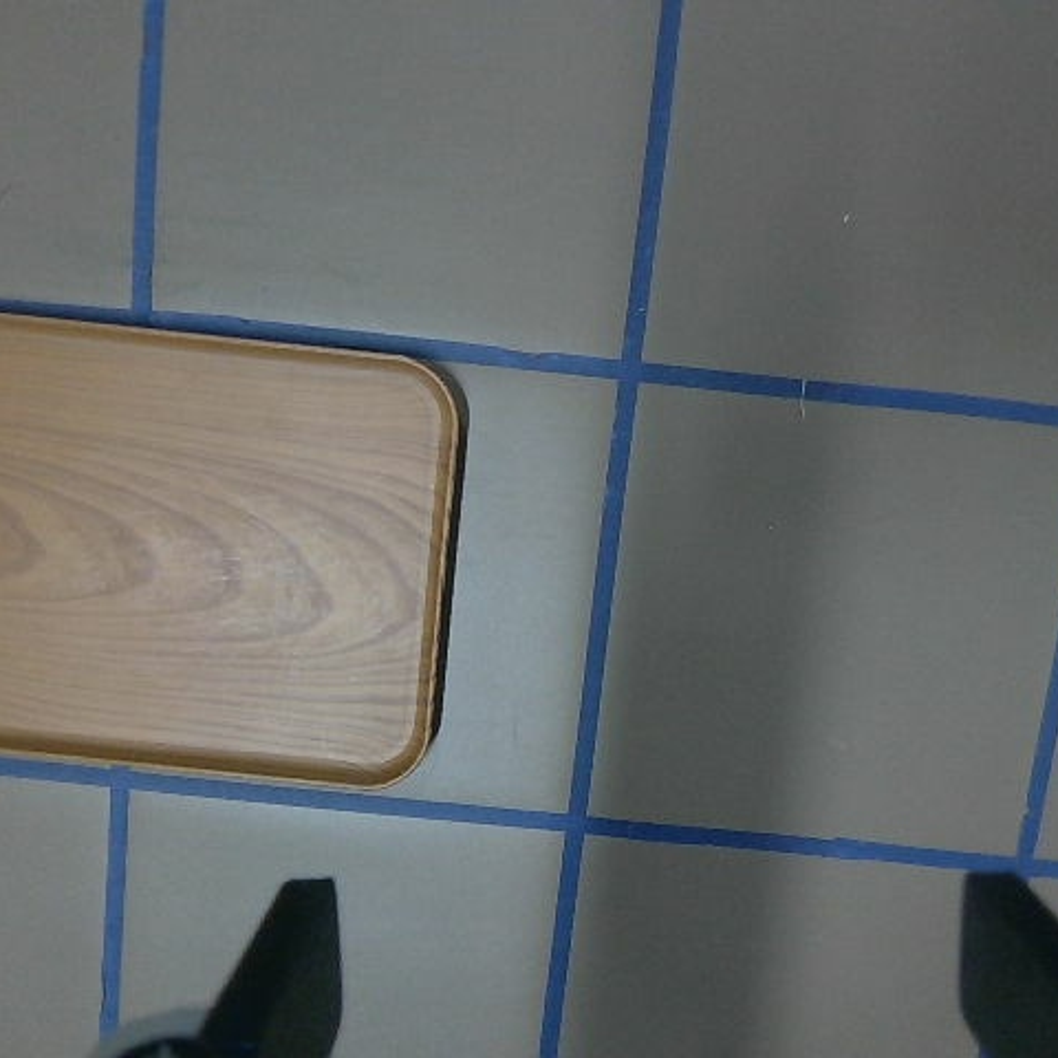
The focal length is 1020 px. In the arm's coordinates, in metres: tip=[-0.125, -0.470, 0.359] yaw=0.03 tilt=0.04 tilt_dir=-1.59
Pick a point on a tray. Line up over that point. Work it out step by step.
Tray: at (148, 545)
Going straight down, the gripper lands at: (589, 543)
Gap right in the picture ~ -0.223 m
Gap up in the picture ~ 0.003 m
Picture right, in the arm's axes = (cos(yaw), sin(yaw)) = (cos(0.03), sin(0.03)) = (1.000, 0.030)
Picture up, in the arm's axes = (-sin(yaw), cos(yaw)) = (-0.030, 1.000)
Move = gap right * picture right + gap up * picture up = -0.223 * (1.000, 0.030) + 0.003 * (-0.030, 1.000) = (-0.223, -0.004) m
Target = tip + move = (-0.125, -0.470) + (-0.223, -0.004) = (-0.348, -0.474) m
Distance to move = sqrt((-0.223)**2 + (-0.004)**2) = 0.223 m
Lined up before moving (within 0.02 m)? 0.223 >= 0.02, so no
